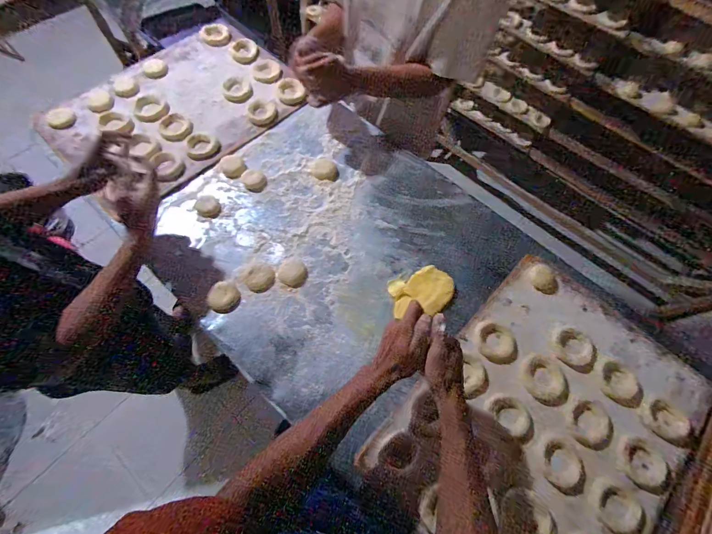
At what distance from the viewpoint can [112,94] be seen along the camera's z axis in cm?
86.4

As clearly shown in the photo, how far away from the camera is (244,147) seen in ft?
2.670

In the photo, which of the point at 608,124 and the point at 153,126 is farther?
the point at 608,124

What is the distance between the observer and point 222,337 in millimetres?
616

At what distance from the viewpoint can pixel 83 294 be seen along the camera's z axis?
1.772 feet

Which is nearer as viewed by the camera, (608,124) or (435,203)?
(435,203)

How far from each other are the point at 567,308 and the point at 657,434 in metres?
0.248

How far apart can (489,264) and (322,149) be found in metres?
0.484

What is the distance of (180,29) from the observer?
78.10 inches

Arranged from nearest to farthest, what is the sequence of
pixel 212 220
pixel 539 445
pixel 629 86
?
pixel 539 445 → pixel 212 220 → pixel 629 86

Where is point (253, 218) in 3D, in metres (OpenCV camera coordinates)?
(-0.231, -0.110, 0.734)

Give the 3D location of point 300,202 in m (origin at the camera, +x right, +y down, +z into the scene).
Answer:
(-0.128, -0.150, 0.752)

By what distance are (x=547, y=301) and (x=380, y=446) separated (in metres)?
0.442

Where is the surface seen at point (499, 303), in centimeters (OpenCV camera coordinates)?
(29.2, 7.3, 65.7)

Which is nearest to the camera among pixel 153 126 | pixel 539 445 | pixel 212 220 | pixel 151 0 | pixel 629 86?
pixel 539 445

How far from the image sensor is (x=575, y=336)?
0.633 meters

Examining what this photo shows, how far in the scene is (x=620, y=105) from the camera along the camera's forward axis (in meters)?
1.173

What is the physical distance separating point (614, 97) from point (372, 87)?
37.15 inches

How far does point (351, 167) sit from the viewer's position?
2.624 ft

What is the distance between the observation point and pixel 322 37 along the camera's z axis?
0.889 m

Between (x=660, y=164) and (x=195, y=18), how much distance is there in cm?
253.5

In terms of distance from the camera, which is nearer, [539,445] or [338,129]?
[539,445]

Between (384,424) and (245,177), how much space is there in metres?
0.617
